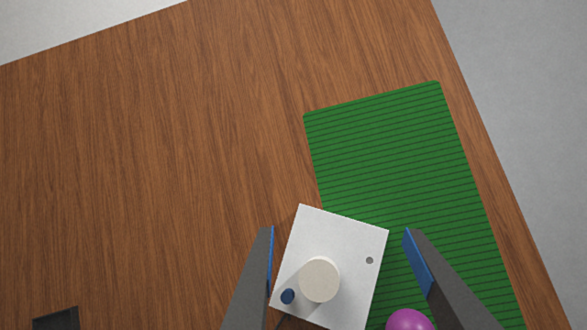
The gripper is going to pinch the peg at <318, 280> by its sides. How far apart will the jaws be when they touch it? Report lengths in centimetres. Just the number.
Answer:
4.7
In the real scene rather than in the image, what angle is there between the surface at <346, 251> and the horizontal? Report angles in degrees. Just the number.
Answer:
0
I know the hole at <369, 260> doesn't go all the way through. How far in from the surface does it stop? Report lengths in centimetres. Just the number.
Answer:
0.5
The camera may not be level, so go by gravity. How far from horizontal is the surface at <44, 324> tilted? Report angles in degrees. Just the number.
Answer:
1
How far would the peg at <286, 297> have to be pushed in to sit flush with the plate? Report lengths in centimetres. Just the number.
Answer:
1.7
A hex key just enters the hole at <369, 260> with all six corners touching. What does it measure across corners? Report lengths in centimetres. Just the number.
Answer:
1.0
